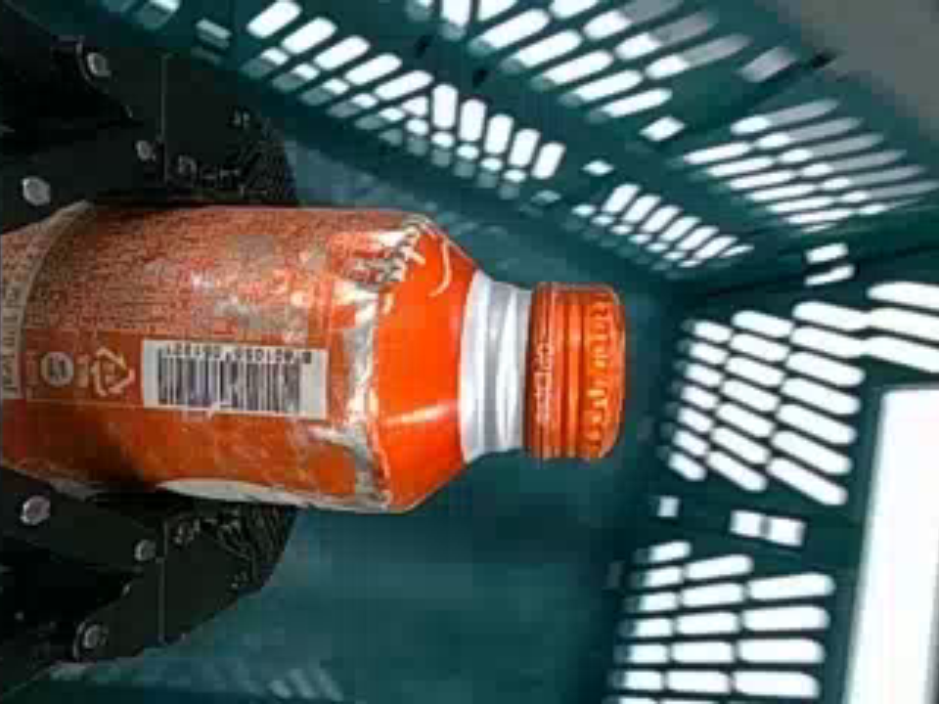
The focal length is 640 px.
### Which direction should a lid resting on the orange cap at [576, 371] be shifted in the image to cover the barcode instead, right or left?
Left.

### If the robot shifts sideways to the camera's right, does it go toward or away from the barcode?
Away from.

